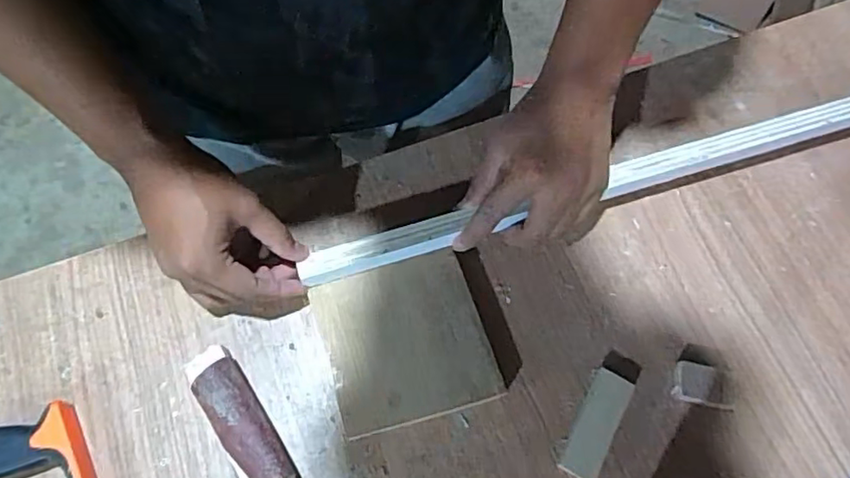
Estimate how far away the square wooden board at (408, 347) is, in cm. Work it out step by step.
Edge pixels: (329, 364), (483, 320)
Physical size ≈ 12.1 cm
Apparent size = √((483 - 329)² + (364 - 320)²) = 160 px
Focal length ≈ 600 px
Depth = focal length × physical size / apparent size = 600 × 12.1 / 160 = 45.4 cm
